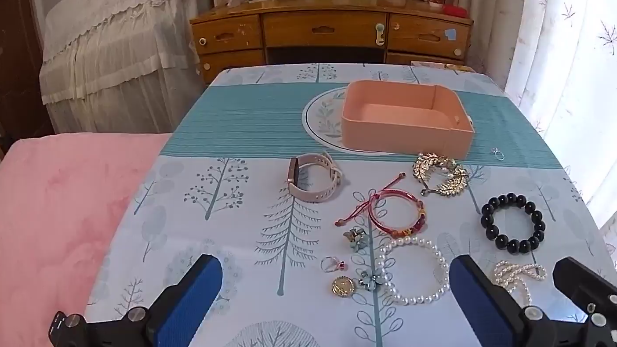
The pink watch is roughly 6 cm across.
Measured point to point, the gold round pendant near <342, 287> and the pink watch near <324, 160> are 15 cm apart.
